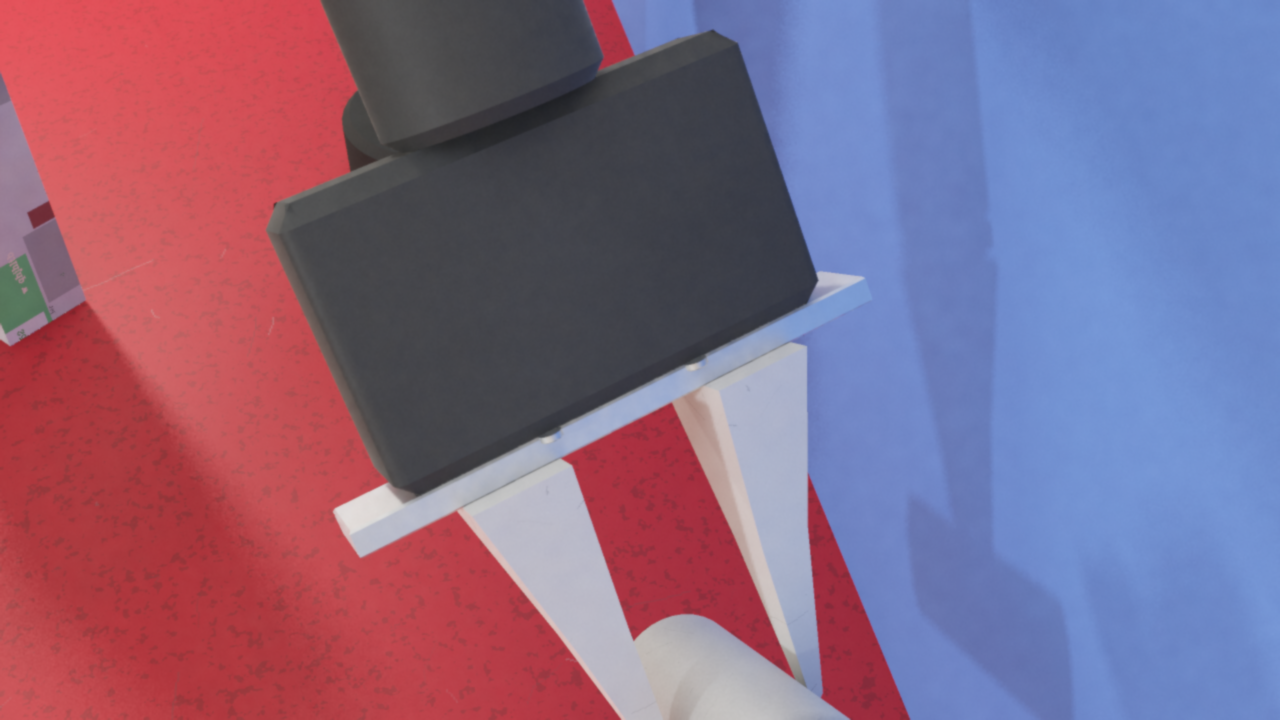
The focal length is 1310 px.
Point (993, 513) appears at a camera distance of 327 millimetres.
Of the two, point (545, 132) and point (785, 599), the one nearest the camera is point (545, 132).
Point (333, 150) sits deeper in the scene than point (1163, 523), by 389 millimetres.
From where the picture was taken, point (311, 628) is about 436 millimetres away.
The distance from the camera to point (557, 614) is 265 millimetres.
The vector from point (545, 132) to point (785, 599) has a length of 116 millimetres.
